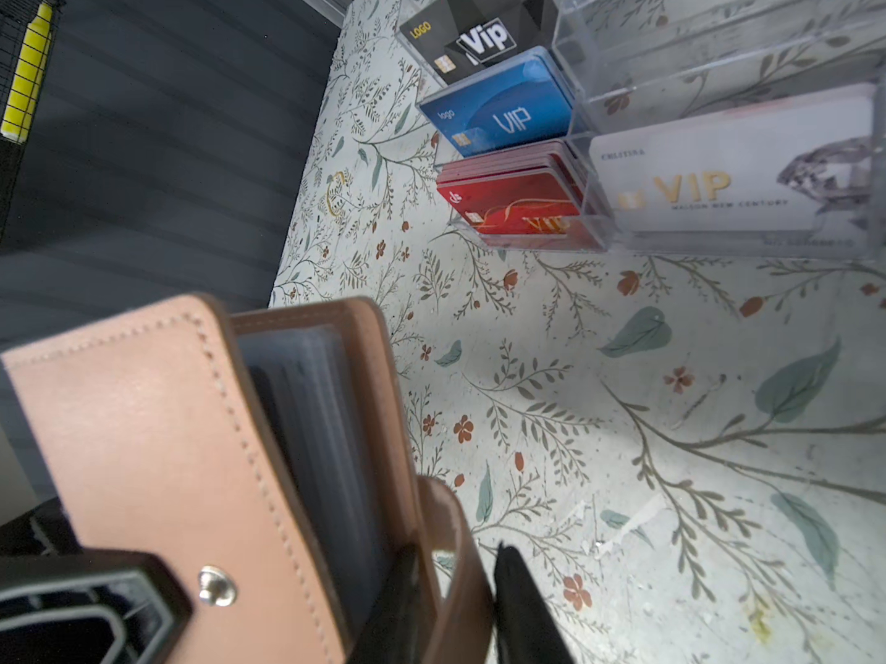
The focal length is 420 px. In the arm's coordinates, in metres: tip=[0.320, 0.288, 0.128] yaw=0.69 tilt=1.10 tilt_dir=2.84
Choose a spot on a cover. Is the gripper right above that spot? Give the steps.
Cover: at (163, 452)
Where the gripper would land: (454, 570)
Error right in the picture ≈ -0.017 m
Error up in the picture ≈ 0.022 m
Picture right, in the arm's axes = (cos(yaw), sin(yaw)) = (cos(0.69), sin(0.69)) = (0.771, 0.637)
Picture up, in the arm's axes = (-sin(yaw), cos(yaw)) = (-0.637, 0.771)
Move = error right × picture right + error up × picture up = -0.017 × (0.771, 0.637) + 0.022 × (-0.637, 0.771) = (-0.027, 0.006) m
New position = tip + move = (0.320, 0.288) + (-0.027, 0.006) = (0.293, 0.294) m
Distance to move = √((-0.027)² + 0.006²) = 0.028 m
Lined up (within 0.02 m)? 0.028 ≥ 0.02, so no
